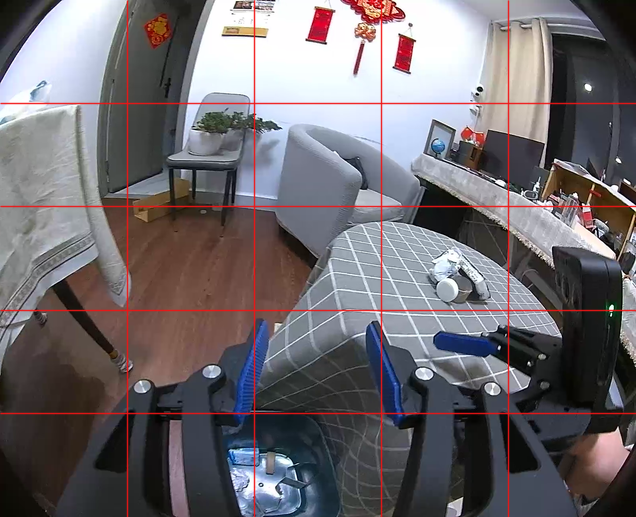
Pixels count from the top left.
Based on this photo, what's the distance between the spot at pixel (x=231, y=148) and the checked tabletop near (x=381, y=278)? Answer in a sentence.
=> Taking depth into account, the spot at pixel (x=231, y=148) and the checked tabletop near (x=381, y=278) are 4.6 ft apart.
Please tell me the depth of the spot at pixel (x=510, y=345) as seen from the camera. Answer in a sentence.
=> The distance between the camera and the spot at pixel (x=510, y=345) comes out to 0.5 ft.
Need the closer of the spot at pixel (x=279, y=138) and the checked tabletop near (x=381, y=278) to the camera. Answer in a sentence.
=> Of the checked tabletop near (x=381, y=278) and the spot at pixel (x=279, y=138), the one nearer the lens is the checked tabletop near (x=381, y=278).
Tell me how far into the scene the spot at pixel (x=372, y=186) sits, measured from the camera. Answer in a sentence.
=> The depth of the spot at pixel (x=372, y=186) is 4.8 ft.
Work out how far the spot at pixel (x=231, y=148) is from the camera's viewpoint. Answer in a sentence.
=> The distance from the camera to the spot at pixel (x=231, y=148) is 4.4 ft.
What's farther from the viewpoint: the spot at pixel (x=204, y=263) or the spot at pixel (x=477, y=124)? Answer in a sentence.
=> Of the spot at pixel (x=204, y=263) and the spot at pixel (x=477, y=124), the more distant from the viewpoint is the spot at pixel (x=477, y=124).
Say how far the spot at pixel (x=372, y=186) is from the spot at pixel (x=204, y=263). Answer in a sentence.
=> The real-world distance between the spot at pixel (x=372, y=186) and the spot at pixel (x=204, y=263) is approximately 3.5 ft.
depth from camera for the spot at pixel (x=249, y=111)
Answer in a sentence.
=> The estimated depth of the spot at pixel (x=249, y=111) from the camera is 4.4 ft.
